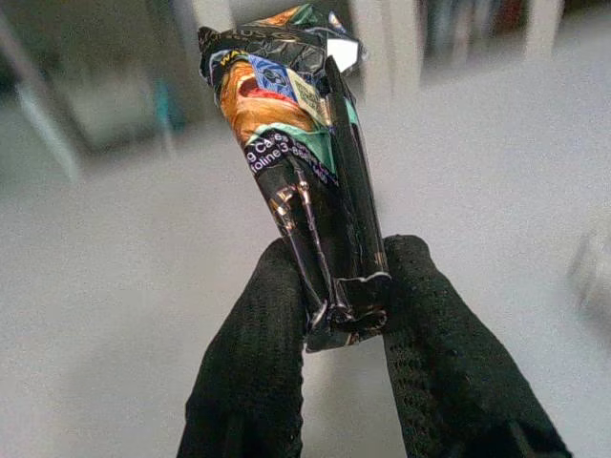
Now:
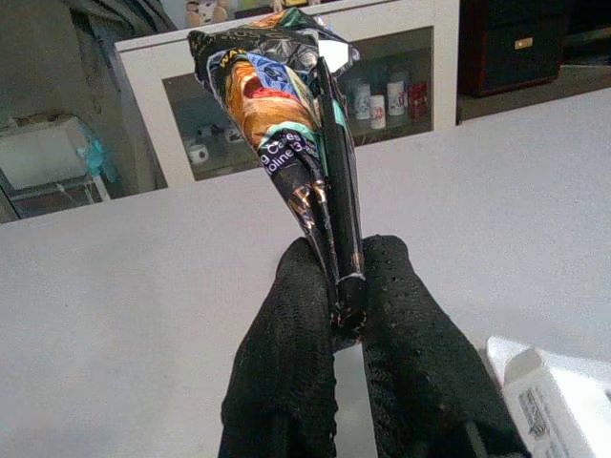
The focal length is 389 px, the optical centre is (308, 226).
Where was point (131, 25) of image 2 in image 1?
out of view
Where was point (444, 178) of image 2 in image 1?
[562, 114]
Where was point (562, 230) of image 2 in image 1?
out of view
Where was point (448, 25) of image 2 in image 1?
out of view
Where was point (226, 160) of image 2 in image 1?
hidden
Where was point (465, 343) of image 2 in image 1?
on the gripper
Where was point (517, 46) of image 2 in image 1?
out of view
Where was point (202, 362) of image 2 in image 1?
hidden
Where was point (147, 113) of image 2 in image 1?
hidden
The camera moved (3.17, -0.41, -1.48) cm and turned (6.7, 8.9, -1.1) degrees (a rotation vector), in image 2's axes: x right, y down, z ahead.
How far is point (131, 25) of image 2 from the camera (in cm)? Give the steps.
Match in image 1: out of view, so can't triangulate
Depth by eye ≈ 94.1 cm
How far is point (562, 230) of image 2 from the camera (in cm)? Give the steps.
Match in image 1: out of view, so can't triangulate
Depth by eye ≈ 28.9 cm
